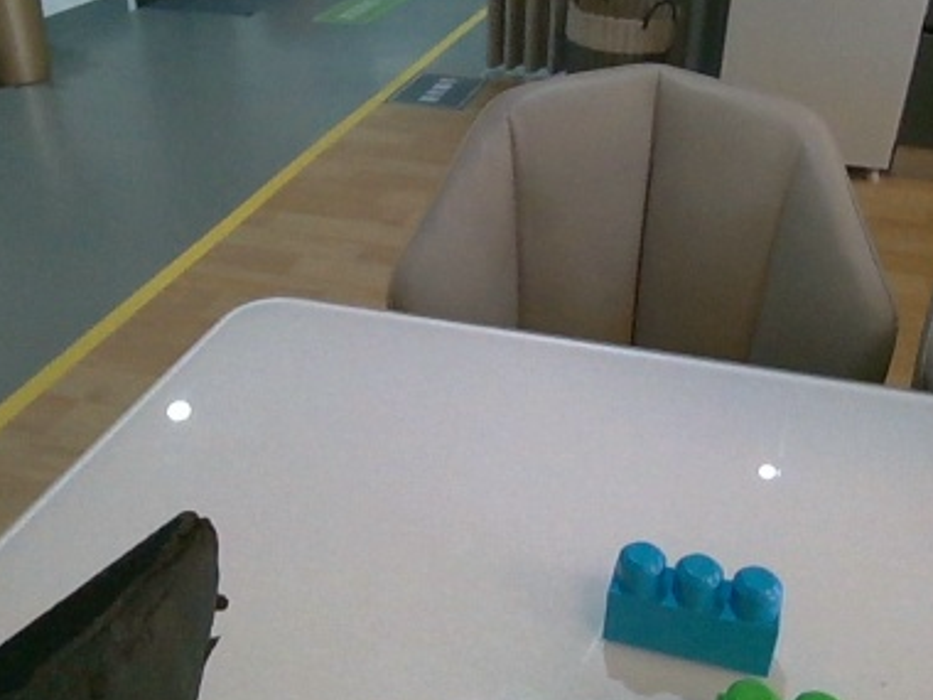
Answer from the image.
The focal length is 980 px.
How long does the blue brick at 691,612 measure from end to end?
Taking its longest dimension, the blue brick at 691,612 measures about 9.2 cm.
